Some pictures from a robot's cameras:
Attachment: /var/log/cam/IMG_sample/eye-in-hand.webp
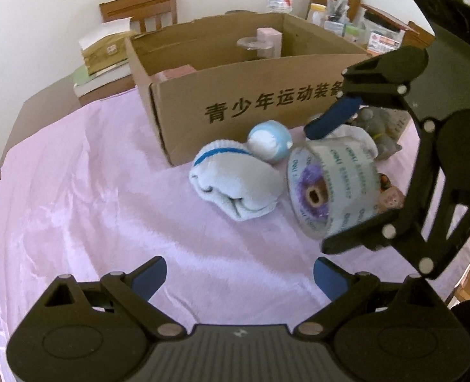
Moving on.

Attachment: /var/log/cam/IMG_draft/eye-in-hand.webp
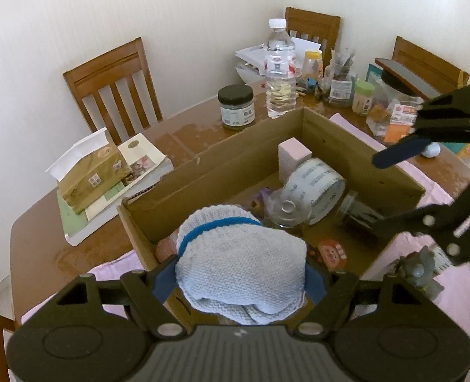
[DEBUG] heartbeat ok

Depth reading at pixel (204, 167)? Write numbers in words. Three hundred three millimetres
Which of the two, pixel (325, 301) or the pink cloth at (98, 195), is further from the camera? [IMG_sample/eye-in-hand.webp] The pink cloth at (98, 195)
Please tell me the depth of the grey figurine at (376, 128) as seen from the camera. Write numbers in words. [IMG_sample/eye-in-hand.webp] Two hundred fifty-one millimetres
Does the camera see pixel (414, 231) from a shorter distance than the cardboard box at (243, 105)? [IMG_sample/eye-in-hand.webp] Yes
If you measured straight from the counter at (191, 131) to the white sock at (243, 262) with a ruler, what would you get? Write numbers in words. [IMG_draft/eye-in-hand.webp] Four hundred forty-seven millimetres
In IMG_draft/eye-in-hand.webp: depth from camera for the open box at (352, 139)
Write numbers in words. Two hundred eighty-seven millimetres
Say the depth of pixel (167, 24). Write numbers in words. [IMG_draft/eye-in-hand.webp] Nine hundred thirty-five millimetres
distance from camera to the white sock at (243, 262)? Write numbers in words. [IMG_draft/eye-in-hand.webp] One hundred eighteen millimetres
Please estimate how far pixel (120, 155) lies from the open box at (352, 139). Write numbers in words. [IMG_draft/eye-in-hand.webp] Three hundred sixty-three millimetres
